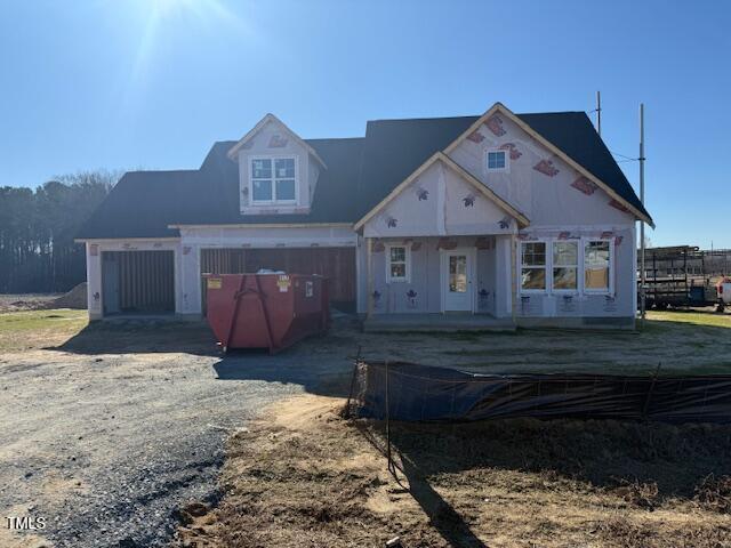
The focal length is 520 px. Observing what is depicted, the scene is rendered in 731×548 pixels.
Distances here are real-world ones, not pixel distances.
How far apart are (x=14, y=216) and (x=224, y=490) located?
71.7m

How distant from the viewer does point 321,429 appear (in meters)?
6.20

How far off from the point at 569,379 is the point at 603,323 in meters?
11.7

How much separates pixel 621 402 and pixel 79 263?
6443 centimetres

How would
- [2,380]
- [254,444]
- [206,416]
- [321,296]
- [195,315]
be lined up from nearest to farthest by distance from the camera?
[254,444], [206,416], [2,380], [321,296], [195,315]

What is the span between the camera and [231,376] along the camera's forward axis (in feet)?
32.6

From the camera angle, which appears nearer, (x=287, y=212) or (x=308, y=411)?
(x=308, y=411)

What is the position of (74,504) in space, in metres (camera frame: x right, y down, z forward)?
(-2.45, 1.94, 4.42)

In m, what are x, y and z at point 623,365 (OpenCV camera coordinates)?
(5.19, 1.85, 10.55)

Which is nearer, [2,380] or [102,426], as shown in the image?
[102,426]

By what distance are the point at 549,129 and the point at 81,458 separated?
1956cm

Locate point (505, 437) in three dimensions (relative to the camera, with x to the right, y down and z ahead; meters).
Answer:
(1.52, 1.77, 5.68)

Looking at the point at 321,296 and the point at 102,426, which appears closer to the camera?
the point at 102,426

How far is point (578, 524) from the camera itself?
4.11 m

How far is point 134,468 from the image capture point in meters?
5.16

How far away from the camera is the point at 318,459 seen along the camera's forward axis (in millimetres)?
5367

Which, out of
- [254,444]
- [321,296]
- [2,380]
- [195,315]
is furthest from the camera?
[195,315]

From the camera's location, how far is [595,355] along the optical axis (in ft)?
39.1

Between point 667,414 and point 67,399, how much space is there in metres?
8.56

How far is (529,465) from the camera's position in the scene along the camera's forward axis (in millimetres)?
5188

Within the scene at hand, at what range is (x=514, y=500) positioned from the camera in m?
4.52

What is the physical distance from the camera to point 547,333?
1535cm

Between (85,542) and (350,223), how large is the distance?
48.5 feet
